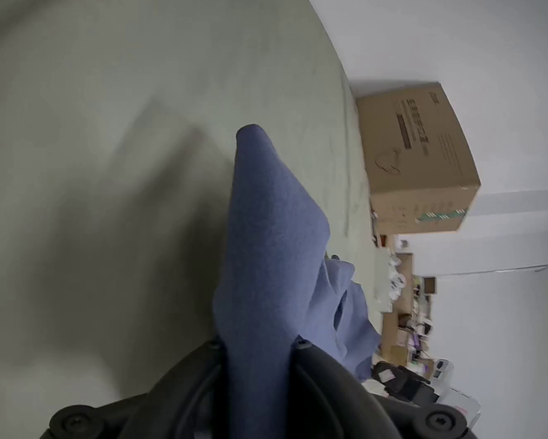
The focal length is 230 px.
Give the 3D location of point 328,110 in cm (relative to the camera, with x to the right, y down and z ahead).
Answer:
(11.2, -22.3, 44.2)

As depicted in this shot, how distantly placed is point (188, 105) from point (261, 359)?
0.138m

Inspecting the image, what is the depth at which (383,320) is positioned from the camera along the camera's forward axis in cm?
145.0

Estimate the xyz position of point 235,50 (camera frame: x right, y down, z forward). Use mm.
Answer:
(-31, -151, 173)

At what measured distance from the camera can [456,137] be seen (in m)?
0.795

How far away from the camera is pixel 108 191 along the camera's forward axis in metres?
0.081

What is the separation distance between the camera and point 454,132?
803 mm

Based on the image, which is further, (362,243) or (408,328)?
(408,328)

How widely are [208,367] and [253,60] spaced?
246 millimetres

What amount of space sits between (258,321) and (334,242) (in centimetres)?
30.0

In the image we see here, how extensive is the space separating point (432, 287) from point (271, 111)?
3.063 metres

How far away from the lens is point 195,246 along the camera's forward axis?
0.399 feet

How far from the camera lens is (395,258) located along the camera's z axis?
3.439ft

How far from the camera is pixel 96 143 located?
0.250 feet

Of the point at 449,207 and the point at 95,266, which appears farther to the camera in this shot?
the point at 449,207

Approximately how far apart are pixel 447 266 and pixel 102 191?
311.2 centimetres

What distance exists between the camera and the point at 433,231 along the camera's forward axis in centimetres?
114.8

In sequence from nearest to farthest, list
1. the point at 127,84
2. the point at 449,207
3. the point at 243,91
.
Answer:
the point at 127,84 < the point at 243,91 < the point at 449,207

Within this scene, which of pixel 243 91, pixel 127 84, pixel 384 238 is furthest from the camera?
pixel 384 238

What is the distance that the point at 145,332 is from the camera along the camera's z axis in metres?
0.087

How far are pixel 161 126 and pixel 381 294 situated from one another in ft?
3.287

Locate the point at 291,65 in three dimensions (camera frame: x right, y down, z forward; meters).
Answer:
(0.029, -0.223, 0.294)
